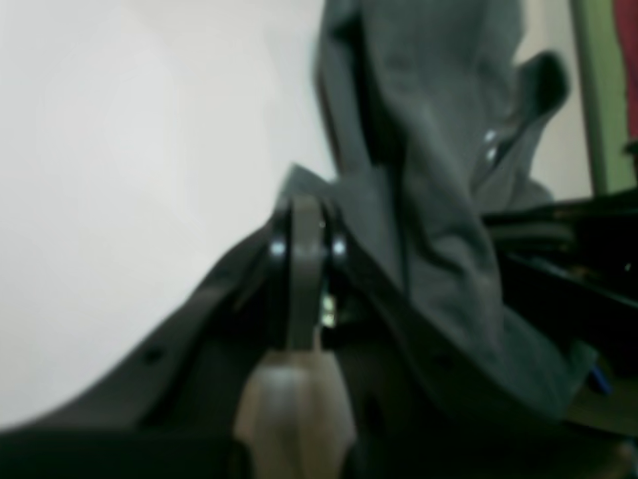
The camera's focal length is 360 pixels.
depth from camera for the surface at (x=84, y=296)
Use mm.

I'd say 102 mm.

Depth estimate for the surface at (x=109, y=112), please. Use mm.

Close to 109 mm.

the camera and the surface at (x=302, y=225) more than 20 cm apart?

No

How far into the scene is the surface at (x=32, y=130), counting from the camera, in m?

0.096 m, roughly.

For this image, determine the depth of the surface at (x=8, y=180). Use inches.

Its depth is about 3.6 in.

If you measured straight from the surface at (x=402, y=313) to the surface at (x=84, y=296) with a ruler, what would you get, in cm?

Roughly 9.0 cm.

